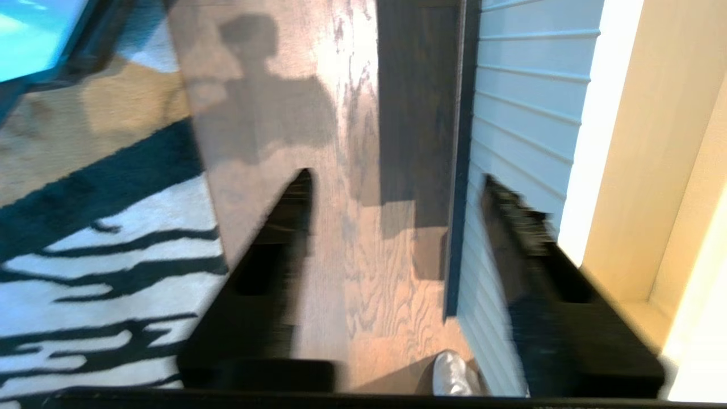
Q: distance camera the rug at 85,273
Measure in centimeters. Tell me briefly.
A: 64.4 centimetres from the camera.
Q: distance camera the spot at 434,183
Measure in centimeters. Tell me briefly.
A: 65.7 centimetres from the camera.
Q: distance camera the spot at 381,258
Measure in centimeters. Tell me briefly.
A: 70.6 centimetres from the camera.
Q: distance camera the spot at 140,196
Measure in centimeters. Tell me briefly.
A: 60.2 centimetres from the camera.
